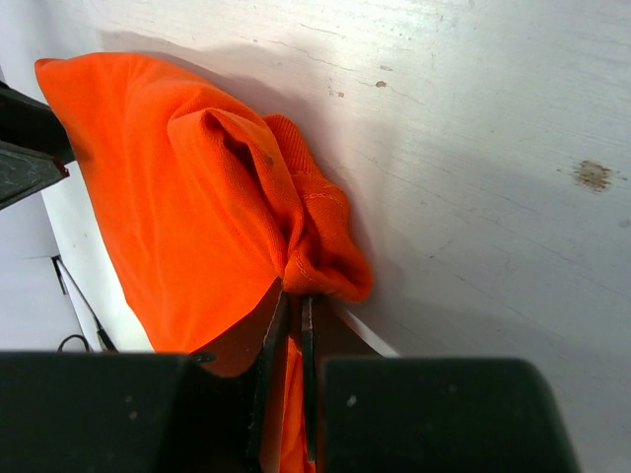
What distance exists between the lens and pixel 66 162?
11.39 inches

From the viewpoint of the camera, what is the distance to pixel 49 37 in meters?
0.315

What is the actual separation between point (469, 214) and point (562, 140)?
27 millimetres

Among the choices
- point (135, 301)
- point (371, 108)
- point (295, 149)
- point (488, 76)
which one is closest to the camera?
point (488, 76)

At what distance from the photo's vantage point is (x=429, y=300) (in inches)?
4.57

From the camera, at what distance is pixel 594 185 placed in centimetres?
7.6

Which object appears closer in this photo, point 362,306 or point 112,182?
point 362,306

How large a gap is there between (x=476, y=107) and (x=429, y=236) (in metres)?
0.036

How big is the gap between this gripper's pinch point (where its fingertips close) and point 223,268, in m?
0.037

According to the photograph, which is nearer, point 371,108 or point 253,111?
point 371,108

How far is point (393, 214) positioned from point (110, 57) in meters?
0.168

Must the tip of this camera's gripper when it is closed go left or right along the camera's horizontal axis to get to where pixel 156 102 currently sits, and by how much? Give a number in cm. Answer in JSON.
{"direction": "left", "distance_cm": 5.9}

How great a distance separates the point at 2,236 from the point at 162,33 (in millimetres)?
711

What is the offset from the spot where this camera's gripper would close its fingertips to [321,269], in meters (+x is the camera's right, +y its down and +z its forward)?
(0.008, -0.008, -0.024)

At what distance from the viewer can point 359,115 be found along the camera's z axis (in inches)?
4.42

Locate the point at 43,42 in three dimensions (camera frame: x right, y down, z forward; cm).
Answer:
(-23.6, -17.3, 33.2)

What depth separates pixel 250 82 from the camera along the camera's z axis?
0.143 metres

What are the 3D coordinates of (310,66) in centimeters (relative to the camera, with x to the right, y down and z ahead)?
(-0.2, -5.5, 12.0)

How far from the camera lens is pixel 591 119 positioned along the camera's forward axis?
0.238 ft

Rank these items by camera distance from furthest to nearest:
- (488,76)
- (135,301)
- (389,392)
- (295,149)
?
(135,301), (295,149), (488,76), (389,392)

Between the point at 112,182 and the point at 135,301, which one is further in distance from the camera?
the point at 135,301

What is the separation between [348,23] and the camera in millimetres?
104

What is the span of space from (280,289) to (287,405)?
5.0 cm

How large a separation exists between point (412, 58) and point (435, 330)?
0.077 meters

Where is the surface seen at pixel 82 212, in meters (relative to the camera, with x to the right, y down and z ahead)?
(-0.274, -0.035, 0.448)

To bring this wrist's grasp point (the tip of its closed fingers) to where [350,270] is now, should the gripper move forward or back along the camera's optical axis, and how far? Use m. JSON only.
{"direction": "back", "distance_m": 0.022}

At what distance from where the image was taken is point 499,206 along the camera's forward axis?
0.091 metres
